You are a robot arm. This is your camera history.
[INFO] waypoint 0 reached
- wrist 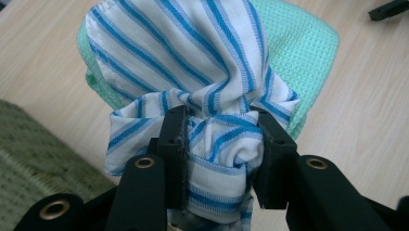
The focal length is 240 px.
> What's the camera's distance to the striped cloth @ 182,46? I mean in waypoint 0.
9.7 cm
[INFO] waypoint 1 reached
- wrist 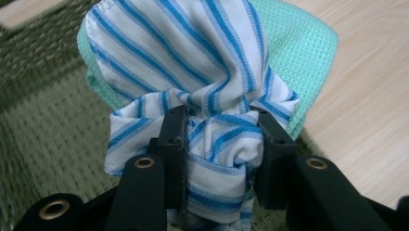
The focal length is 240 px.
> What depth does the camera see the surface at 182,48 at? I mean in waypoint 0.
9.7 cm
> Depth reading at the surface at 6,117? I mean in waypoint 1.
29.2 cm
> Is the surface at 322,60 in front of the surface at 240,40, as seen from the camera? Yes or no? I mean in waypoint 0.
no
